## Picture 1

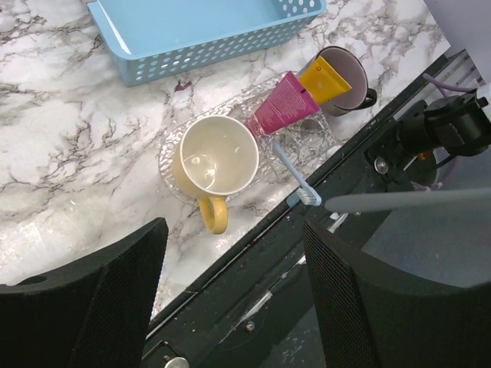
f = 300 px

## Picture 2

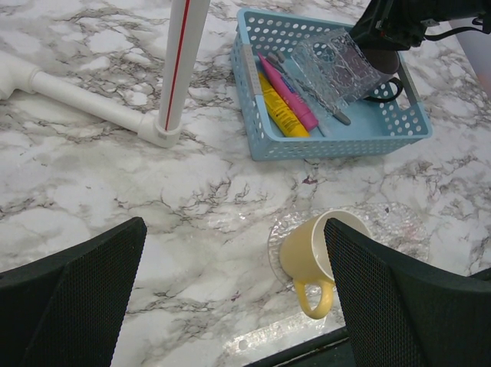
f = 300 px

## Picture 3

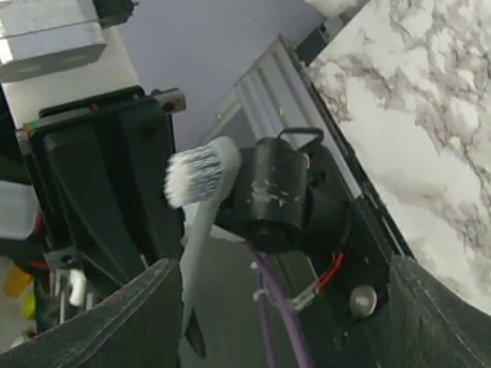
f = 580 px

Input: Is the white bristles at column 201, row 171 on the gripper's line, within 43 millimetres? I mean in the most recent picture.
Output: Yes.
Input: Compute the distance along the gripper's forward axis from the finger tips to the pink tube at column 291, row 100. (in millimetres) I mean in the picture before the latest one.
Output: 319 millimetres.
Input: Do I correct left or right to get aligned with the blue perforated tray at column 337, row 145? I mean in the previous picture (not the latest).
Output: Right.
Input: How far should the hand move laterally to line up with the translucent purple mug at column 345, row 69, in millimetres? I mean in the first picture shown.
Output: 145 millimetres right.
